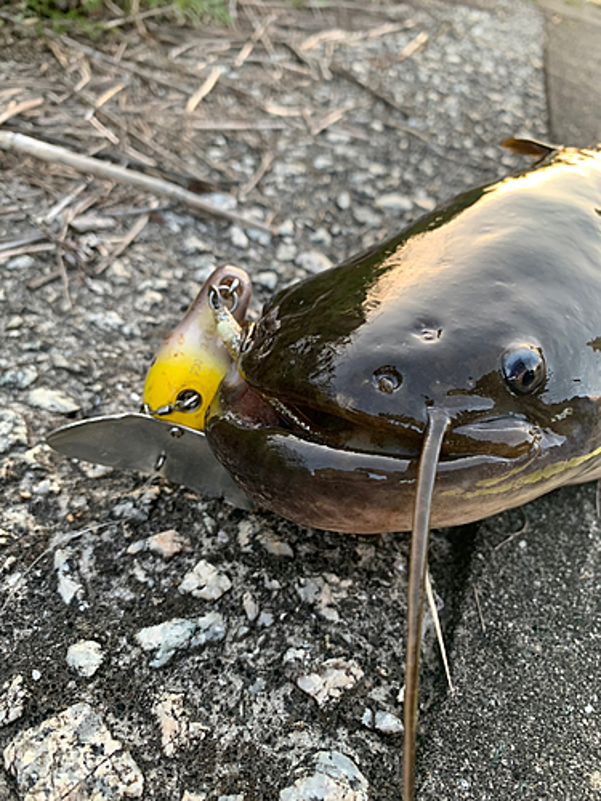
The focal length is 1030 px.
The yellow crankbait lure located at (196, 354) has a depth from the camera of 26.2 centimeters.
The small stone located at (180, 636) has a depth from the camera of 24.5 centimeters.
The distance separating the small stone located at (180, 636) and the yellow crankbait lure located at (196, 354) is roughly 7.0 centimeters.
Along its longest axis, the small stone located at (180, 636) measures 2.1 centimeters.
